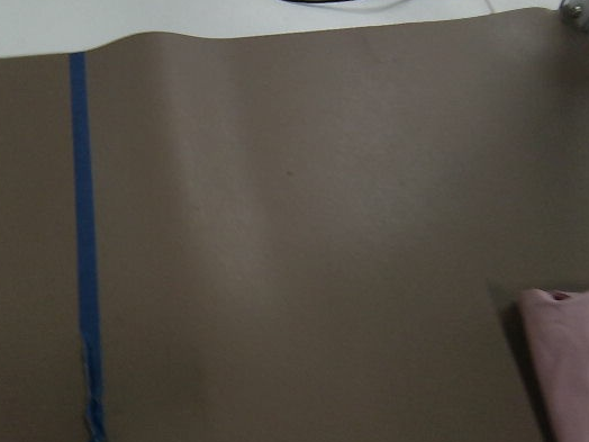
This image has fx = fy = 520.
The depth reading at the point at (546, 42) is forty centimetres.
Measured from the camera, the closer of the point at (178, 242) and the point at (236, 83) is the point at (178, 242).
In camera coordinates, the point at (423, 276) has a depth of thirty centimetres.
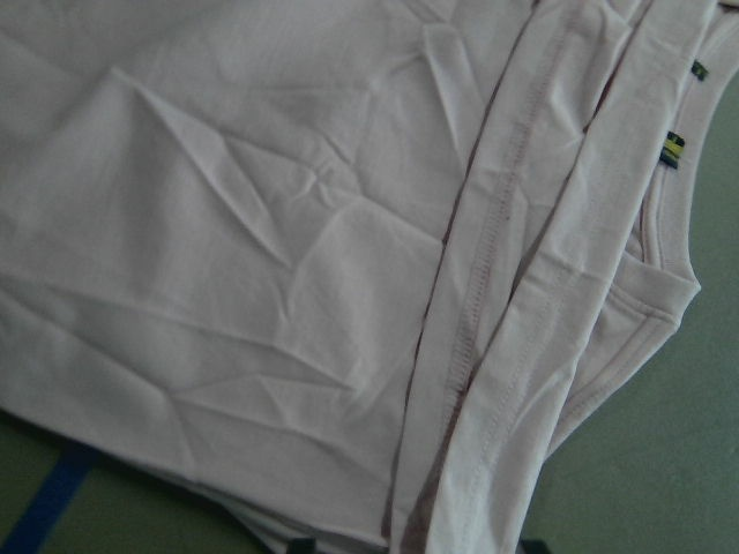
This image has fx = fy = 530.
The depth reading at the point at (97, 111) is eighteen centimetres.
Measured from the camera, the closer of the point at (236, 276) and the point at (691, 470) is the point at (236, 276).
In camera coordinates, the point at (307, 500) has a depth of eighteen centimetres.
